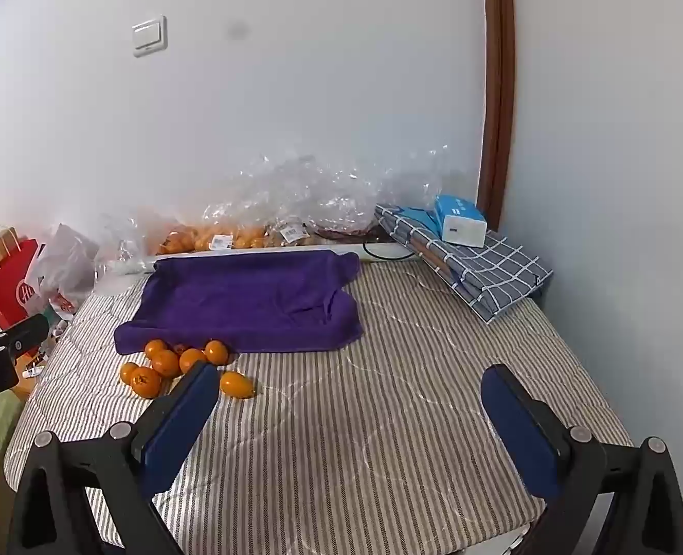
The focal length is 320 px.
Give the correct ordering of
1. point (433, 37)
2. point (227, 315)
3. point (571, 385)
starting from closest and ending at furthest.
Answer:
point (571, 385), point (227, 315), point (433, 37)

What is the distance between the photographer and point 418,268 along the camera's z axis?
1.960 ft

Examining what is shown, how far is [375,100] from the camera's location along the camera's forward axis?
0.617 metres

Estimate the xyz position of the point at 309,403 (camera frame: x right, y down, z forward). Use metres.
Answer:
(-0.038, 0.151, 0.357)

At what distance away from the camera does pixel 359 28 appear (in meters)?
0.522

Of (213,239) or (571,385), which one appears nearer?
(571,385)

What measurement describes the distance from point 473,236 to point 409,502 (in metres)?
0.478

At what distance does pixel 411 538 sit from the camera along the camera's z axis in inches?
8.51

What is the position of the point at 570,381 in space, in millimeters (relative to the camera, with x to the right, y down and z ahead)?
(326, 150, 347)

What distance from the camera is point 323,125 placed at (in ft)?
2.088

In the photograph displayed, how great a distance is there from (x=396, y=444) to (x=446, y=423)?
6.4 cm

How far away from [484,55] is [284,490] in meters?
0.896

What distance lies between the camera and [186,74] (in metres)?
0.528

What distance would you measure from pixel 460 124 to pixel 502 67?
0.610 feet

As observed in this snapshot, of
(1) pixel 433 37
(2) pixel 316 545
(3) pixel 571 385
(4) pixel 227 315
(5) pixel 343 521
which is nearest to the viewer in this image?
(2) pixel 316 545

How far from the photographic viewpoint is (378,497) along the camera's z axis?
0.258 metres

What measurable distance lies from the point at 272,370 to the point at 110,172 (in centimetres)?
65.7

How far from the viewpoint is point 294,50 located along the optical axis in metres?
0.538

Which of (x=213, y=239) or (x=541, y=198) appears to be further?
(x=213, y=239)

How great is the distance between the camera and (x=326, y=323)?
45.1 centimetres

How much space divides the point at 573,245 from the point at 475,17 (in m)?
0.568

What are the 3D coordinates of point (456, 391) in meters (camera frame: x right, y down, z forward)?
(0.143, 0.143, 0.360)

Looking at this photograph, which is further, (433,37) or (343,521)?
(433,37)
